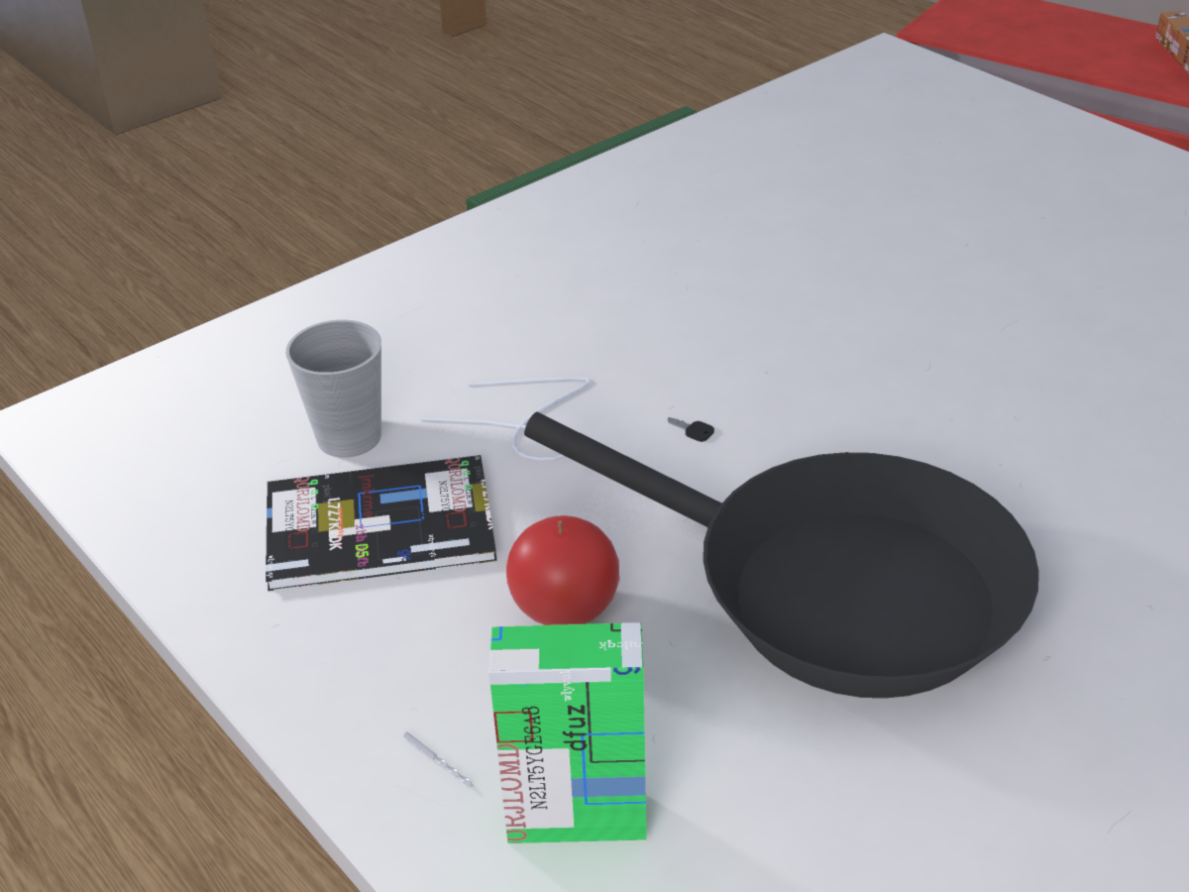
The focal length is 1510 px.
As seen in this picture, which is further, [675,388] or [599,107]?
[599,107]

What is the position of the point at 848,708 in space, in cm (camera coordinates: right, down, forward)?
(17.5, 18.1, 104.3)

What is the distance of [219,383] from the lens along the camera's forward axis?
1.365m

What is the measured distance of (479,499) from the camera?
3.978 ft

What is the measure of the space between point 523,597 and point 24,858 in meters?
1.327

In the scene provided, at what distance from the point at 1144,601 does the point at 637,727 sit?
1.450 feet

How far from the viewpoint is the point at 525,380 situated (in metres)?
1.349

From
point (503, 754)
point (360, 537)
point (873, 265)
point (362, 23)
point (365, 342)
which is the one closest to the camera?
point (503, 754)

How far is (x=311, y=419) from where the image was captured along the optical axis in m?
1.258

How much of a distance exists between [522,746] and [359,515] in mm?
352

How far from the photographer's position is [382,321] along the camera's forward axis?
1.435 metres

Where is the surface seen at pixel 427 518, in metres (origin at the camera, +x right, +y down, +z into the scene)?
(-0.132, 0.058, 1.196)

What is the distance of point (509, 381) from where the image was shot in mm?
1348

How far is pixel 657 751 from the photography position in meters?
1.019

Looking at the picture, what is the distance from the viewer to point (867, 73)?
1.818 metres

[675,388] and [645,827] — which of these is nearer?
[645,827]

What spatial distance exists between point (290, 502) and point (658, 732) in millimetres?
373
